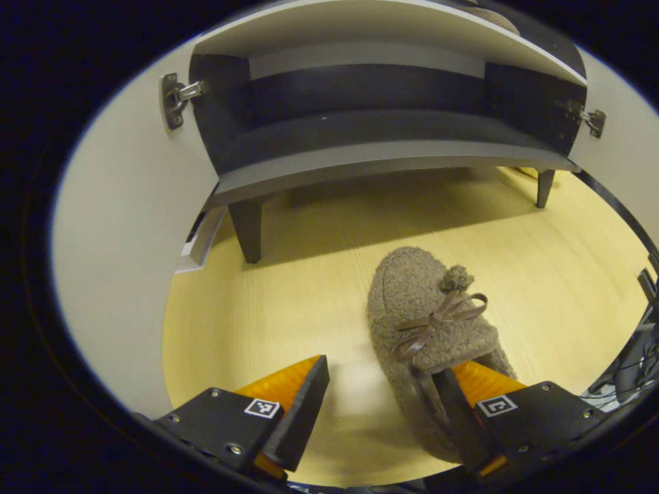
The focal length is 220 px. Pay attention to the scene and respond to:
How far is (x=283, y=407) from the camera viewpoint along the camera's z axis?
0.242ft

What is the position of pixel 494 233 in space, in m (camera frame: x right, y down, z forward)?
(0.195, -0.019, 0.207)

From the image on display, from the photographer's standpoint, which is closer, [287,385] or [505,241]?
[287,385]

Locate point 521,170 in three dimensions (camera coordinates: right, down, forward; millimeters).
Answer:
(378, -185, 292)

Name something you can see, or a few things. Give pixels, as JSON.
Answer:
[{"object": "slipper", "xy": [428, 322]}]

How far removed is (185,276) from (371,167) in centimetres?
27.4

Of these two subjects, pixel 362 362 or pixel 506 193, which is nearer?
pixel 362 362

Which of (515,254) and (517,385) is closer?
(517,385)

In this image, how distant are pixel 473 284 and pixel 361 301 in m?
0.112

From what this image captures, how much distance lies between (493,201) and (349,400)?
0.330 m

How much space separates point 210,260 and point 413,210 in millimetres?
275

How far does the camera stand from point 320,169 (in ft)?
0.492

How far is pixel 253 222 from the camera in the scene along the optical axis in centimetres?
21.6

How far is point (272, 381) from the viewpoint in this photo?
0.097m

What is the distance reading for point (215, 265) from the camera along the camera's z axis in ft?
0.834

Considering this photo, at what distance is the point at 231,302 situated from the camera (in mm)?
215

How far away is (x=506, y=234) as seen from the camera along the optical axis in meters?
0.203

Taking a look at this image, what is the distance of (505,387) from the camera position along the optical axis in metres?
0.057
